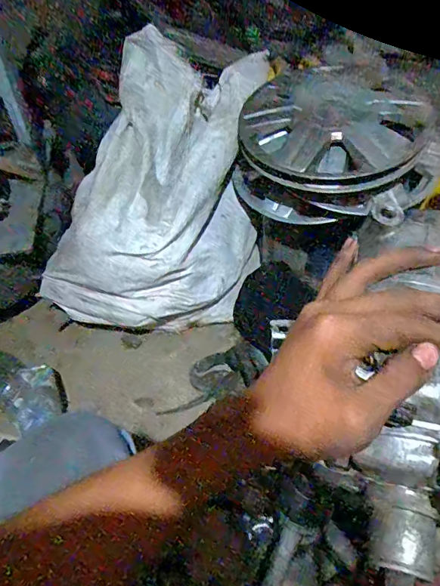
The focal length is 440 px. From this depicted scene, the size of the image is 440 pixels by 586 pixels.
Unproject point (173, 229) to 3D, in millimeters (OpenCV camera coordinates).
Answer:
(-88, -119, 833)

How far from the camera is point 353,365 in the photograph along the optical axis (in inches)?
9.42

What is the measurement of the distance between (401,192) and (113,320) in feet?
1.981

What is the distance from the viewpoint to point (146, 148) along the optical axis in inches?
33.59

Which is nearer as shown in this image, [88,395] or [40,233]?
[40,233]

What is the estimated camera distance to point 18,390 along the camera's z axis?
0.889 meters

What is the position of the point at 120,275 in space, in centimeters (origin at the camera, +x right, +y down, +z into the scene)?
(-18.3, -3.3, 81.5)

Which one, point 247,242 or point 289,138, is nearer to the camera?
point 289,138

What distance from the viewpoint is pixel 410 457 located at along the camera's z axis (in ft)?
0.840

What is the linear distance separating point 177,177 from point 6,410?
1.844ft

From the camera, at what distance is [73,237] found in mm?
820

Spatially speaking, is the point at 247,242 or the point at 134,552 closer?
the point at 134,552

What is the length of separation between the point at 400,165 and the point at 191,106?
1.419ft

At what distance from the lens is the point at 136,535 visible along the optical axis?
540mm

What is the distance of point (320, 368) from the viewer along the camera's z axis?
24.1cm

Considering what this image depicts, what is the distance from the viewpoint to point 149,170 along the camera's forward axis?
33.54 inches

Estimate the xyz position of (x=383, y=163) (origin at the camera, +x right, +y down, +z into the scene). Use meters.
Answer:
(0.288, -0.228, 0.780)

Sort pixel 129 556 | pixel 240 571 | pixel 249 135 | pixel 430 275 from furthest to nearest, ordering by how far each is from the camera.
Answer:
pixel 249 135, pixel 240 571, pixel 129 556, pixel 430 275

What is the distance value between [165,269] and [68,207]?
0.867ft

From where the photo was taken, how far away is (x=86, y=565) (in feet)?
1.609

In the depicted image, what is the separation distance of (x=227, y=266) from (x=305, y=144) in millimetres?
290

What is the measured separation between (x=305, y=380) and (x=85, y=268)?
2.101 ft

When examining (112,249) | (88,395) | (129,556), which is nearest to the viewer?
(129,556)
